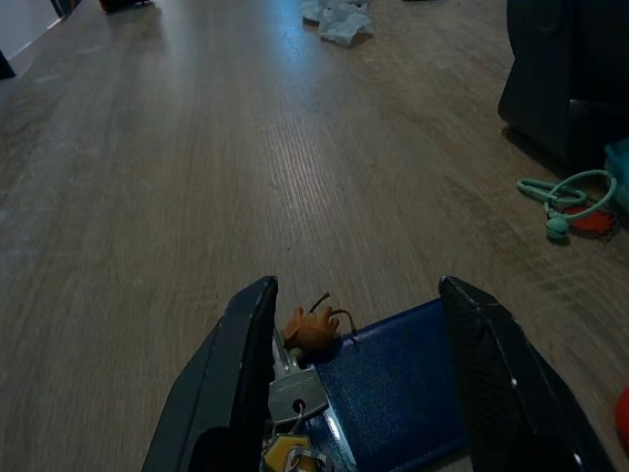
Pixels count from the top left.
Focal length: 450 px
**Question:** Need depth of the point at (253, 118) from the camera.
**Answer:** 41.9 cm.

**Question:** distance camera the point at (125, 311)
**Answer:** 25.9 cm.

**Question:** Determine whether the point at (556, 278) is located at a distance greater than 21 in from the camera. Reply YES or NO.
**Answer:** NO.

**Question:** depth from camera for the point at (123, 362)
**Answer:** 23.3 cm.

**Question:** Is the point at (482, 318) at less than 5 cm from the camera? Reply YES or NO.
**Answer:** NO.

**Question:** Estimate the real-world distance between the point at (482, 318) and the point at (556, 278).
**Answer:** 17.2 cm.

